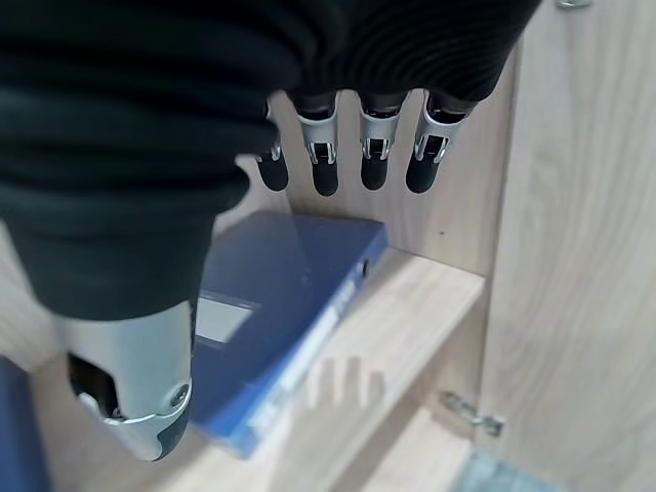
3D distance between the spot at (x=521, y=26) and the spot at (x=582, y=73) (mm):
235
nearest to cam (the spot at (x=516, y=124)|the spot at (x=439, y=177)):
spot at (x=516, y=124)
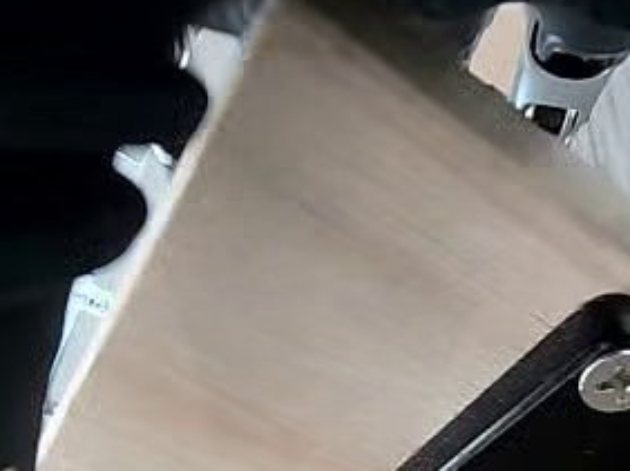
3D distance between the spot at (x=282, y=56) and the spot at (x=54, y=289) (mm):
58
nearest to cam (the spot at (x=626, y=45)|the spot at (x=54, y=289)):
spot at (x=54, y=289)
